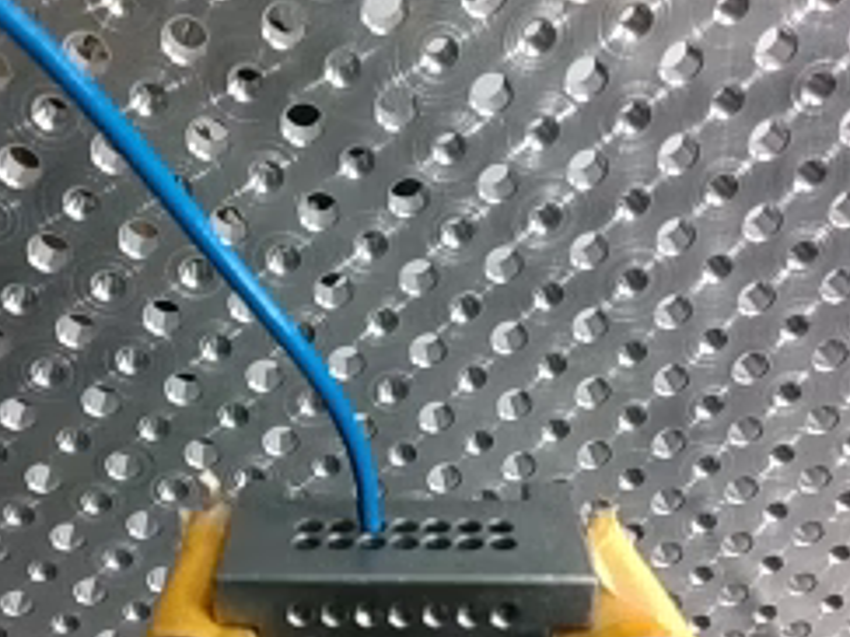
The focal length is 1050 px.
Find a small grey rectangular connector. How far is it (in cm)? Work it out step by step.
Location: (463, 586)
Endpoints: (218, 572), (592, 572)
Size in the image = 592 - 218 = 374 px
Real size ≈ 4.3 cm
Depth = focal length * real size / size in the image = 1050 * 4.3 / 374 = 12.1 cm
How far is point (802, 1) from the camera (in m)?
0.22
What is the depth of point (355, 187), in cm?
23.0
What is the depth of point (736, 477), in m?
0.29
